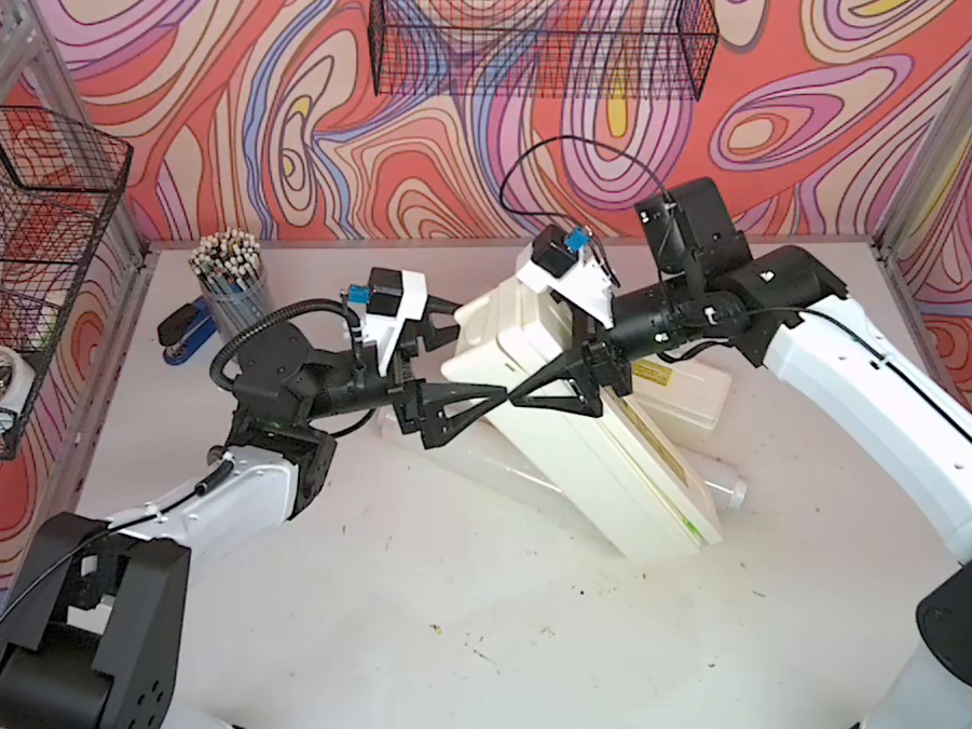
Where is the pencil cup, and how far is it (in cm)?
(228, 267), 95.0 cm
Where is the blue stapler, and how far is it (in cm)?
(180, 328), 106.6 cm
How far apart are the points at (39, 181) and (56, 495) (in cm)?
40.1
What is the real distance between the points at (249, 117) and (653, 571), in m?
0.792
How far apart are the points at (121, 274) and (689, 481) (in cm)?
92.4
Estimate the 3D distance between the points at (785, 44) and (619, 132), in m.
0.239
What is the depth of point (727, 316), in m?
0.561
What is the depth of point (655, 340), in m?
0.653
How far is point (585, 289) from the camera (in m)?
0.646
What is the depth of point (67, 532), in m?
0.470
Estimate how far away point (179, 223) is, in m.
1.231
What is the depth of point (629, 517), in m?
0.805
